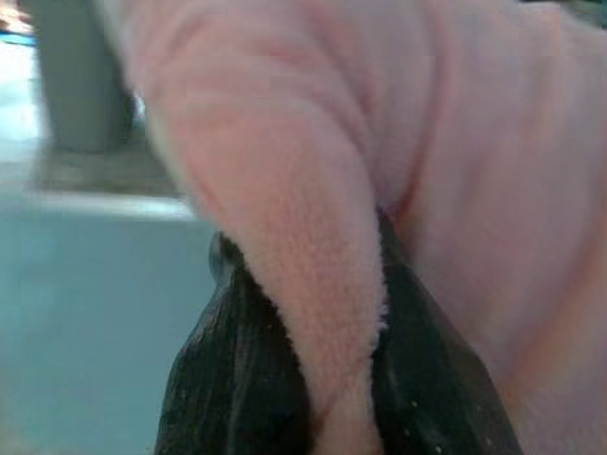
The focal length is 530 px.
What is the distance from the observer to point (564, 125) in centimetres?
10.4

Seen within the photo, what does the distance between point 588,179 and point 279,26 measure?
63 millimetres

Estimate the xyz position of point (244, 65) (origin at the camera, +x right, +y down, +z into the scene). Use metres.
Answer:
(-0.009, -0.024, 0.077)

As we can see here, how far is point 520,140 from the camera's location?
10.0cm

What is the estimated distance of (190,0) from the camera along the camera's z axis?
93 millimetres

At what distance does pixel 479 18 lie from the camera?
11.1cm

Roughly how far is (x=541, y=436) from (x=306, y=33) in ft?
0.23

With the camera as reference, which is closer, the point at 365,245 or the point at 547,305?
the point at 365,245

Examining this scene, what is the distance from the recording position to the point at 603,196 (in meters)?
0.10

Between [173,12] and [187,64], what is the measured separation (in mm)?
19

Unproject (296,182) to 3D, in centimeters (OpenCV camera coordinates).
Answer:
(-0.1, -0.5, 6.3)

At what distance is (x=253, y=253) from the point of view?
0.205ft

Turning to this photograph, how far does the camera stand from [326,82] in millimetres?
82

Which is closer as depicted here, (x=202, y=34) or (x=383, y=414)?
(x=383, y=414)

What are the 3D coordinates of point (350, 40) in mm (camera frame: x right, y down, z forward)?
(8, -33, 92)

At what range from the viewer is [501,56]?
108mm

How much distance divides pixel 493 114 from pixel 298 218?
5.8 centimetres

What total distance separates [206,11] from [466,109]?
51 millimetres

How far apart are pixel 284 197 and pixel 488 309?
0.142ft

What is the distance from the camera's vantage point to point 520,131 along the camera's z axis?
0.332 feet

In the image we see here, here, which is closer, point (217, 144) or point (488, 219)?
point (217, 144)
